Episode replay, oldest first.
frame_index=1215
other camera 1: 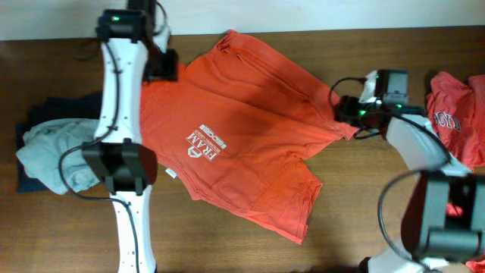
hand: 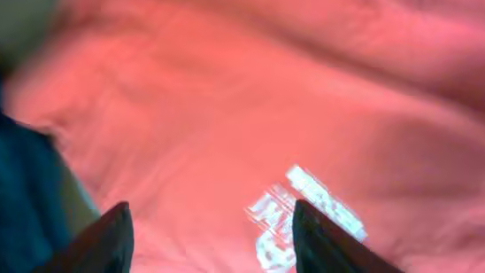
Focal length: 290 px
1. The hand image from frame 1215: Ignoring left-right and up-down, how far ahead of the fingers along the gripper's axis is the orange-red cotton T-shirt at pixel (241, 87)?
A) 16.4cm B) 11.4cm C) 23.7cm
A
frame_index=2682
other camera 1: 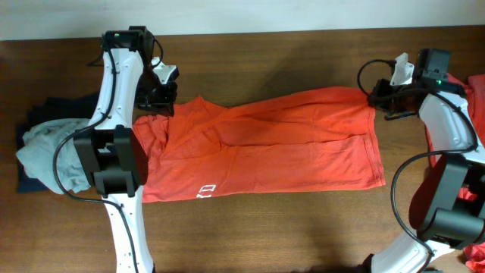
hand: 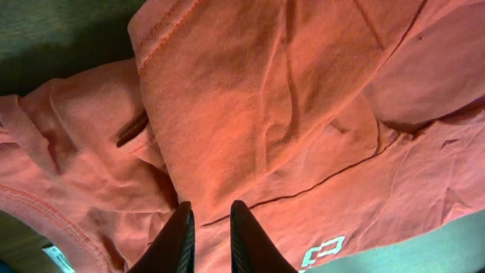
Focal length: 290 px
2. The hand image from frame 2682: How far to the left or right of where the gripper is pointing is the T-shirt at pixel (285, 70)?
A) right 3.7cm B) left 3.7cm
A
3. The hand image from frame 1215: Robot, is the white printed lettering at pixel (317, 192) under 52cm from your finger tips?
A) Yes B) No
A
